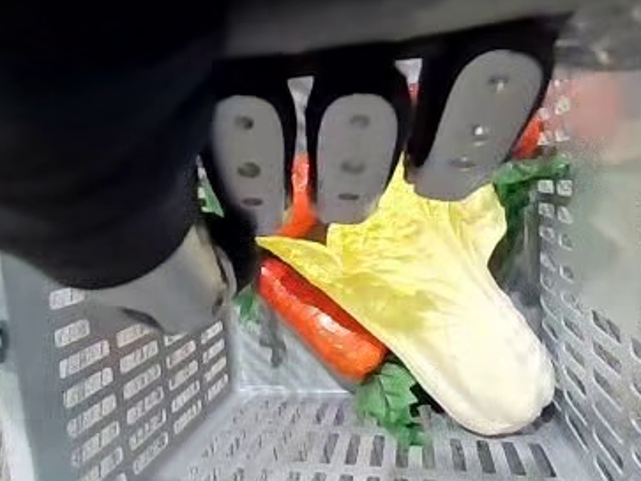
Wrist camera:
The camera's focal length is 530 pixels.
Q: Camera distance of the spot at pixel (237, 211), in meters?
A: 0.103 m
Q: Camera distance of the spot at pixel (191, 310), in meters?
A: 0.105 m
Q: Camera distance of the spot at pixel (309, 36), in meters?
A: 0.074 m
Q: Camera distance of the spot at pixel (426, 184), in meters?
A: 0.107 m
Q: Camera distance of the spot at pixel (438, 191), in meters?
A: 0.110 m
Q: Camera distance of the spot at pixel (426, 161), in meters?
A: 0.100 m
